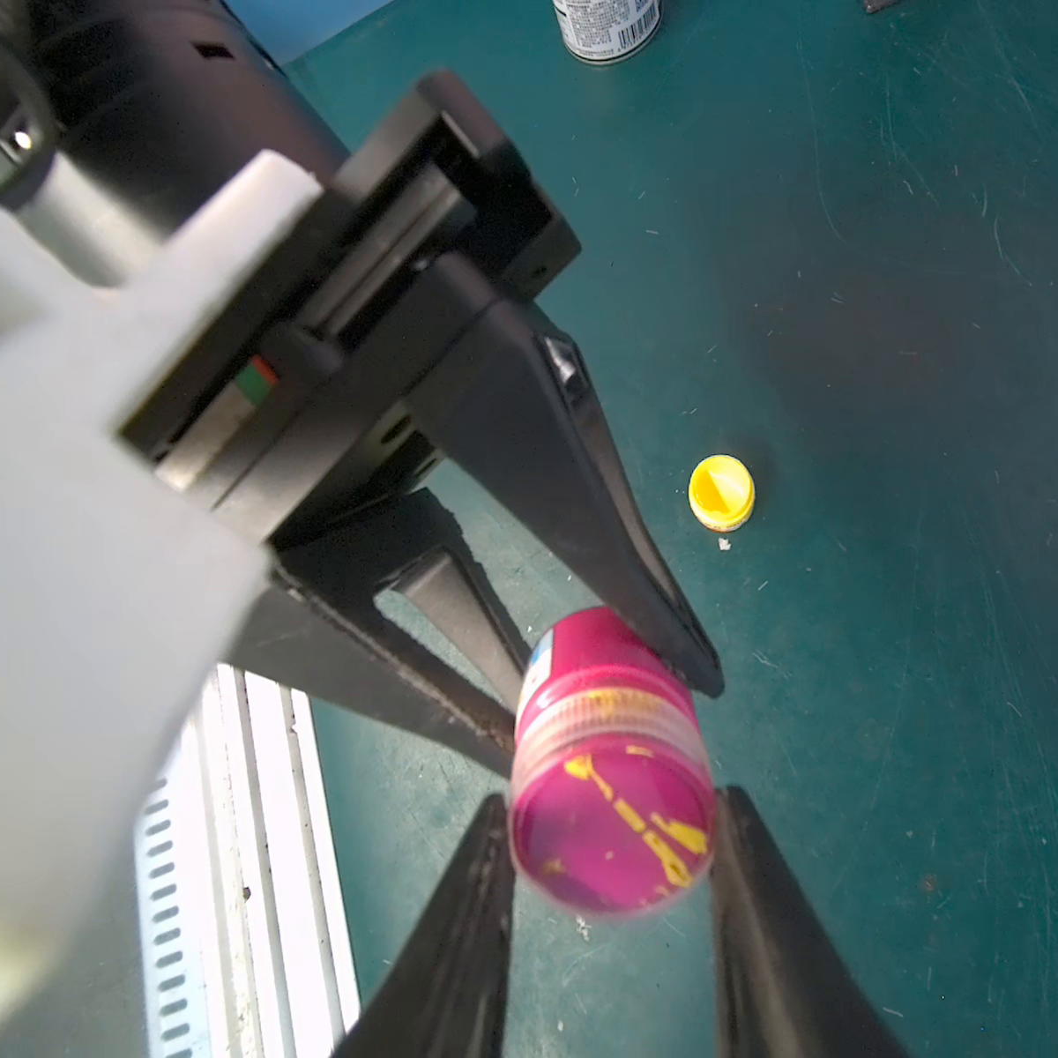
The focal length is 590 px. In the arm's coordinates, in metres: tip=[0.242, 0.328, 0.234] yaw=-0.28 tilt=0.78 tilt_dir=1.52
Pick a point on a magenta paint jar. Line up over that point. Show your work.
Magenta paint jar: at (614, 795)
Where the gripper would land: (605, 833)
Gap right in the picture: about 0.004 m
Gap up in the picture: about 0.007 m
Picture right, in the arm's axes = (cos(yaw), sin(yaw)) = (cos(-0.28), sin(-0.28)) = (0.961, -0.276)
Picture up, in the arm's axes = (-sin(yaw), cos(yaw)) = (0.276, 0.961)
Move = gap right * picture right + gap up * picture up = 0.004 * (0.961, -0.276) + 0.007 * (0.276, 0.961) = (0.006, 0.006) m
Goal = tip + move = (0.242, 0.328) + (0.006, 0.006) = (0.248, 0.334) m
Distance to move = sqrt(0.006^2 + 0.006^2) = 0.008 m
Lined up to begin with (within 0.02 m)? 0.008 < 0.02, so yes
